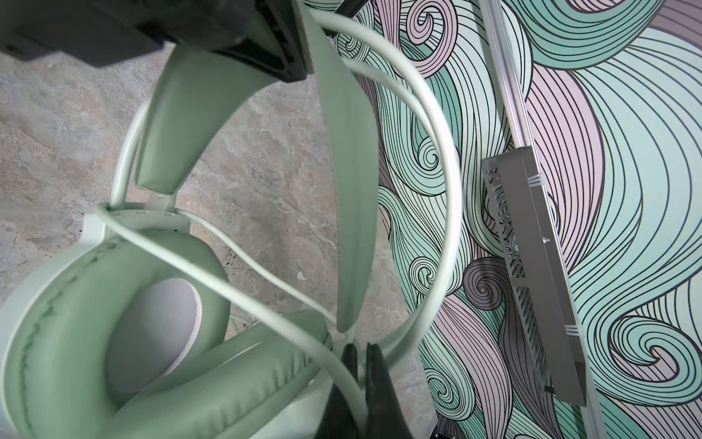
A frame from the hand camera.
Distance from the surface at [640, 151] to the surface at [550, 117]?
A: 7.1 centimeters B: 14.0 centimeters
B
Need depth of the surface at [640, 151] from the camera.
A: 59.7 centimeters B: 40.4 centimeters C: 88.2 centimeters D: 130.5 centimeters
B
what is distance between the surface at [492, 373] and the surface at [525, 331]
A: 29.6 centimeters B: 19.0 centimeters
A
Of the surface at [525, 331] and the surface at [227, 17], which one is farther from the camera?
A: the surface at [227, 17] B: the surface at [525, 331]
B
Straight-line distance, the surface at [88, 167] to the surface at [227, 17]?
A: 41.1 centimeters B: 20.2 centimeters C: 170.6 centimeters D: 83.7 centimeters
A
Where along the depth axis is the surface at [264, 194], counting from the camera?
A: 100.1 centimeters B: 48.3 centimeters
B
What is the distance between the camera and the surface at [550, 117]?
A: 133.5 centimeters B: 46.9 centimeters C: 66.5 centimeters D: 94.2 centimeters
B
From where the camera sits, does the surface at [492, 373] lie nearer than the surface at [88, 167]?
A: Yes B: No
B
